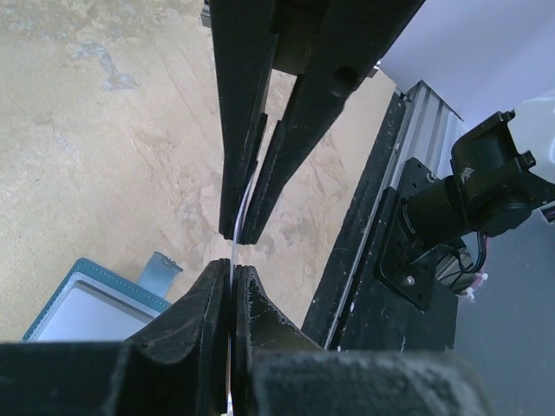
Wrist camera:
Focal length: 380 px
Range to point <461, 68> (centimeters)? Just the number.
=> 59.6
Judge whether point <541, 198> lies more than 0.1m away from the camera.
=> Yes.
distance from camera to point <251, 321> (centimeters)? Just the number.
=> 8.5
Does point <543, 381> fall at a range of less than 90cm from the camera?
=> Yes.
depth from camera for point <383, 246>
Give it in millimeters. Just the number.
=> 394
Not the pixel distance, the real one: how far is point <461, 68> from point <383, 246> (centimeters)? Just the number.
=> 37.1
